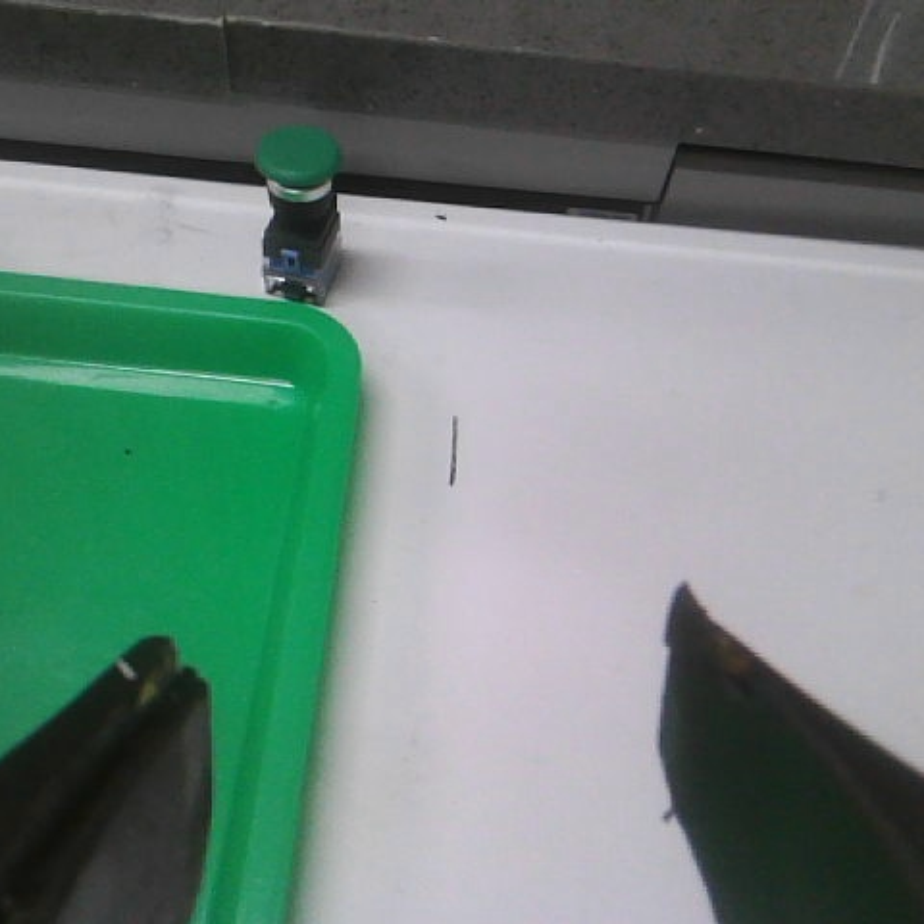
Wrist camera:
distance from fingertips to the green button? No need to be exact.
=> 13 inches
